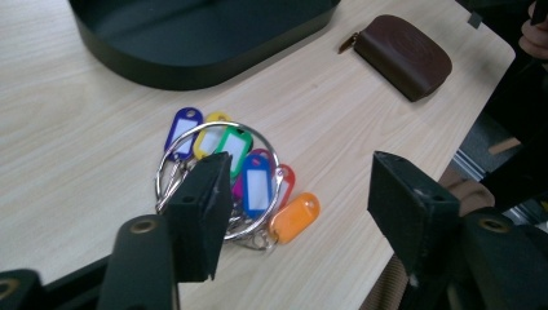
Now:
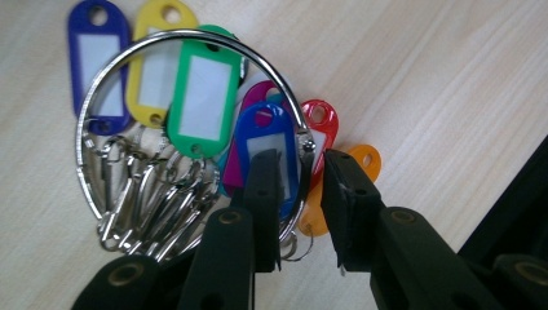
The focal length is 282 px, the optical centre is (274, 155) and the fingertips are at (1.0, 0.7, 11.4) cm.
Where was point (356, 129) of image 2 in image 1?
[306, 188]
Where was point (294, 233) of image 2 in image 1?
[264, 234]
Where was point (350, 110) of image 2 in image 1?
[303, 177]
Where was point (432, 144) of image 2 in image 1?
[349, 205]
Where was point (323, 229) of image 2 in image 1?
[286, 238]
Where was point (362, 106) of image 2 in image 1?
[310, 177]
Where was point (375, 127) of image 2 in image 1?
[317, 189]
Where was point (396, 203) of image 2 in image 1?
[330, 237]
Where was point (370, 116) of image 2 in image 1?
[314, 183]
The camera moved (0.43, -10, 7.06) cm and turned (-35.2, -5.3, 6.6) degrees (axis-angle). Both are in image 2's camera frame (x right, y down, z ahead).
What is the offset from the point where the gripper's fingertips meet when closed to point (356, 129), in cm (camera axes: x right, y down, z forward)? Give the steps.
Same point in image 1: (306, 188)
Lens distortion: small
Corrected for the turn = (306, 188) rotated by (35.2, 5.3, -6.6) degrees = (333, -6)
Shift in y = -6 - 129 = -135 px
Pixels from centre = -6 - 155 = -161 px
Depth = (focal length * move down - pixels from centre * move ahead) / shift = (282 * (-10) - (-161) * 7.06) / (-135) = (-2820 - (-1136.66)) / (-135) = -1683.34 / (-135) = 12.5 cm
Right of the camera = (x - centre x) * depth / focal length = (356 - 274) * 12.5 / 282 = 3.6 cm
Down from the camera = (y - centre y) * depth / focal length = (129 - 155) * 12.5 / 282 = -1.2 cm
Offset = (right, down, depth) - fingertips = (3.6, -1.2, 12.5) - (1.0, 0.7, 11.4) = (2.6, -1.9, 1.1) cm
Between the fingers? no
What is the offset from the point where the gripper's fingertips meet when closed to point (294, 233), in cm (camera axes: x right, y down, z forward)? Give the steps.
Same point in image 1: (264, 234)
Lens distortion: small
Corrected for the turn = (264, 234) rotated by (35.2, 5.3, -6.6) degrees = (290, 54)
Shift in y = 54 - 233 = -179 px
Pixels from centre = 54 - 155 = -101 px
Depth = (focal length * move down - pixels from centre * move ahead) / shift = (282 * (-10) - (-101) * 7.06) / (-179) = (-2820 - (-713.06)) / (-179) = -2106.94 / (-179) = 11.8 cm
Right of the camera = (x - centre x) * depth / focal length = (294 - 274) * 11.8 / 282 = 0.8 cm
Down from the camera = (y - centre y) * depth / focal length = (233 - 155) * 11.8 / 282 = 3.3 cm
Offset = (right, down, depth) - fingertips = (0.8, 3.3, 11.8) - (1.0, 0.7, 11.4) = (-0.2, 2.6, 0.4) cm
Between the fingers? no
